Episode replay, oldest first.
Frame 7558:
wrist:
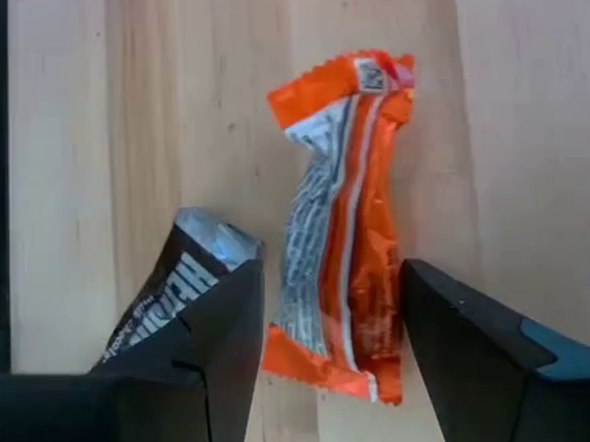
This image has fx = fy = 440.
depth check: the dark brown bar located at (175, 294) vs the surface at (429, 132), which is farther The dark brown bar located at (175, 294)
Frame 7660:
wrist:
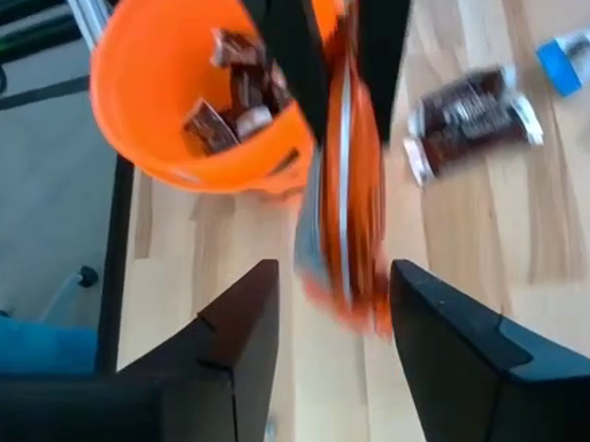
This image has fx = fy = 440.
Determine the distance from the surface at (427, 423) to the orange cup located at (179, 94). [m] 0.270m
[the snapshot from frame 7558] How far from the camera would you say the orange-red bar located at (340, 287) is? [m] 0.097m
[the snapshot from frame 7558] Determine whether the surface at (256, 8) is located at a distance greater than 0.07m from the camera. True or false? True
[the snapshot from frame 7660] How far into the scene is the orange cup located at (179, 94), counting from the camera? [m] 0.299m
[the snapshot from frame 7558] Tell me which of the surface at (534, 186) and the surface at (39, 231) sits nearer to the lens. The surface at (534, 186)
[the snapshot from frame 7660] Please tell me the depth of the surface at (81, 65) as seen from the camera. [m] 1.756m
